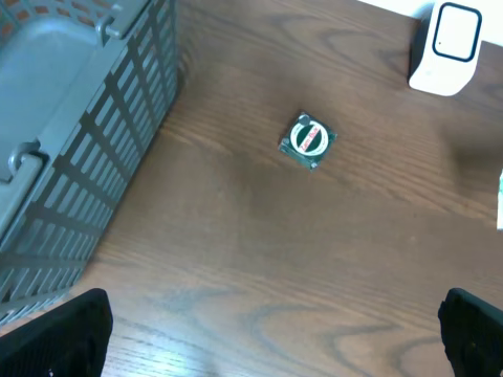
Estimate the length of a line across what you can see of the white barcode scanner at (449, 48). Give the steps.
Real size: about 10.2 cm
Opposite edges: (413, 41), (477, 55)
Size in pixels = sqrt((477 - 413)^2 + (55 - 41)^2) = 66 px
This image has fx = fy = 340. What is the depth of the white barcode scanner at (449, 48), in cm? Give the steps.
Depth = focal length * real size / size in pixels = 340 * 10.2 / 66 = 52.5 cm
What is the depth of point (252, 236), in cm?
47.3
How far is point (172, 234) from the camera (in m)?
0.458
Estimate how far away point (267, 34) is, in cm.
55.8
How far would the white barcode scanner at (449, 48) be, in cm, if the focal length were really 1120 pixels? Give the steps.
Depth = focal length * real size / size in pixels = 1120 * 10.2 / 66 = 173.1 cm
